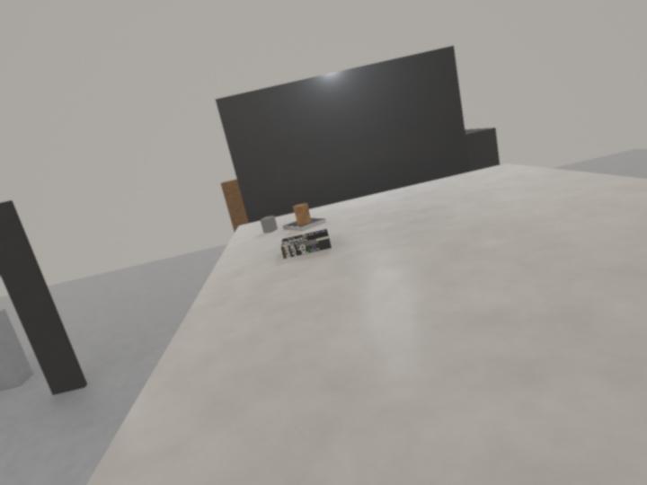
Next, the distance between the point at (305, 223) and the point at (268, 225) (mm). 97mm
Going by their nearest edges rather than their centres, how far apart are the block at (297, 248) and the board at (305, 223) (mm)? 132mm
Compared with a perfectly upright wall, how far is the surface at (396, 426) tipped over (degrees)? 90 degrees
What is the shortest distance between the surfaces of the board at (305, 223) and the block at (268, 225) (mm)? 23mm
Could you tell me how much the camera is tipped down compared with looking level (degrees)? 14 degrees
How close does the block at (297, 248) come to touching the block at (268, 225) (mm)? 199mm
